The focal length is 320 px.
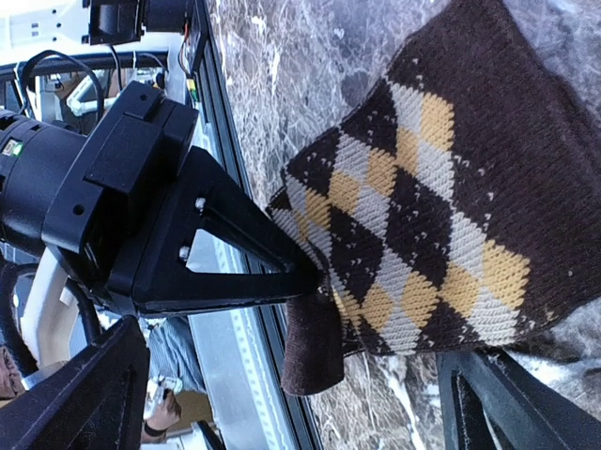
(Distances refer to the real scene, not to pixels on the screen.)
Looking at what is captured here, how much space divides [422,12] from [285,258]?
4.50 inches

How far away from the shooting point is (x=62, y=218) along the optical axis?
8.1cm

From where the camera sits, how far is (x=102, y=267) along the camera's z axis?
0.320 ft

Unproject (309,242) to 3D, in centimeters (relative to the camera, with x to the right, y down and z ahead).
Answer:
(0.8, 0.8, 14.3)

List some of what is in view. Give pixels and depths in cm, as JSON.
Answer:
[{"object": "argyle sock", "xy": [423, 197], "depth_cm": 9.6}]

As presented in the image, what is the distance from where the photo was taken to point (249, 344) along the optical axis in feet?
0.882

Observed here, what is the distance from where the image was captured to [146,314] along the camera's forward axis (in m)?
0.111

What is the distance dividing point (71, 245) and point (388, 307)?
0.352 feet

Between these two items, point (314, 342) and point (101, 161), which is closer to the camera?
point (101, 161)

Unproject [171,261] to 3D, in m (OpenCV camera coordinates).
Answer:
(-0.043, 0.013, 0.107)

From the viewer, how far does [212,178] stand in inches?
5.21

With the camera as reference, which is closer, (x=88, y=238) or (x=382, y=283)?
(x=88, y=238)

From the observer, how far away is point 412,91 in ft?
0.305

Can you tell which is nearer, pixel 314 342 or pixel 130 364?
pixel 130 364

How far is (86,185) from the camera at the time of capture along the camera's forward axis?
3.49 inches

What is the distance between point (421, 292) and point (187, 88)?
0.434m

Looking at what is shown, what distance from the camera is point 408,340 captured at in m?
0.101

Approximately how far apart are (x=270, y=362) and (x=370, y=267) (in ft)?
0.509
